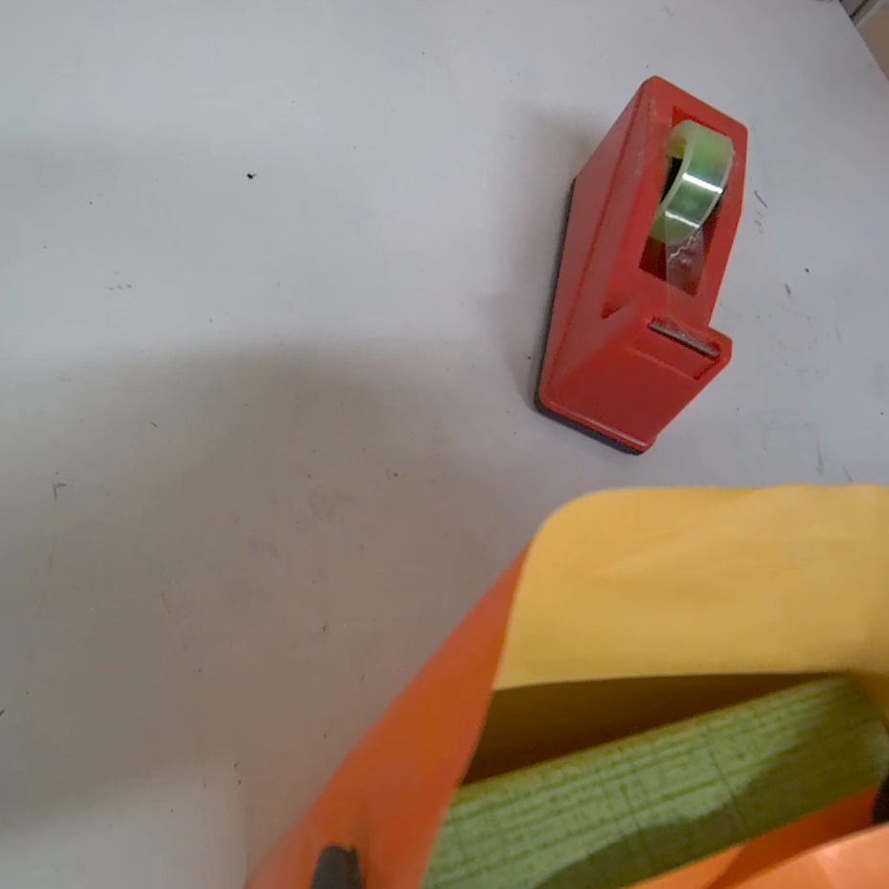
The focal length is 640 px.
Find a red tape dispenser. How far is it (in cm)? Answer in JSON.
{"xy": [633, 351], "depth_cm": 26.1}
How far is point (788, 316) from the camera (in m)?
0.386
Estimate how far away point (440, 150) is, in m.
0.346
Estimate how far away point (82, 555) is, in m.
0.226
